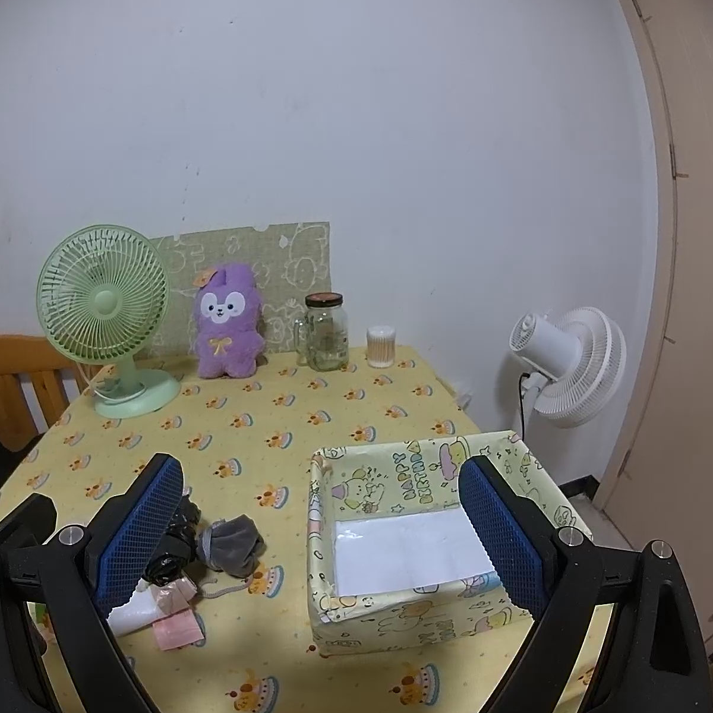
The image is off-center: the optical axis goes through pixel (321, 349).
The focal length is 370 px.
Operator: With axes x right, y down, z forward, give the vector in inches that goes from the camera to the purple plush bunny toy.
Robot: (-6.8, -3.9, 26.8)
